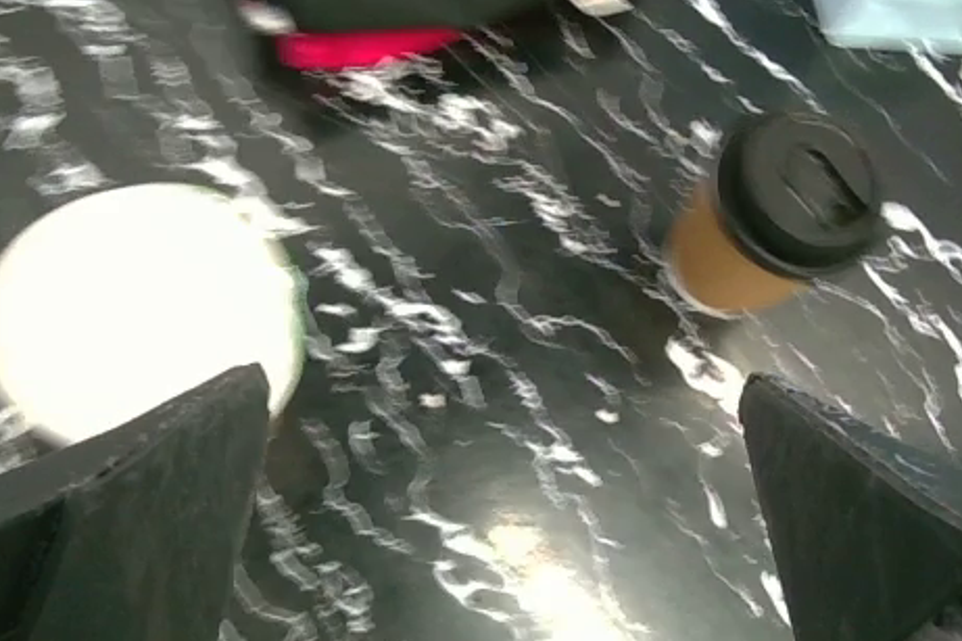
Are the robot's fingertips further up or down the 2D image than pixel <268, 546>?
Up.
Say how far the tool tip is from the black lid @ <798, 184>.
Approx. 0.262 m.
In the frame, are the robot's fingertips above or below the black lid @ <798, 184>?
Below.
